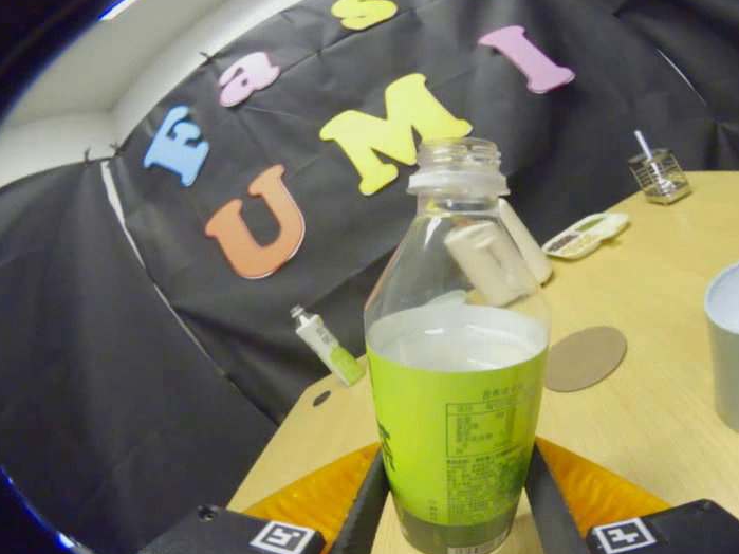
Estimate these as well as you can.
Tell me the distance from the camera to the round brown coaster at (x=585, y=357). About 27.0 centimetres
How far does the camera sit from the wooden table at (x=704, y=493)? About 6.9 centimetres
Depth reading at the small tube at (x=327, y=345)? About 65.7 centimetres
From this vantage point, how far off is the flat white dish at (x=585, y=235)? About 54.5 centimetres
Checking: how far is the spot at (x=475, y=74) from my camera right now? About 69.6 centimetres
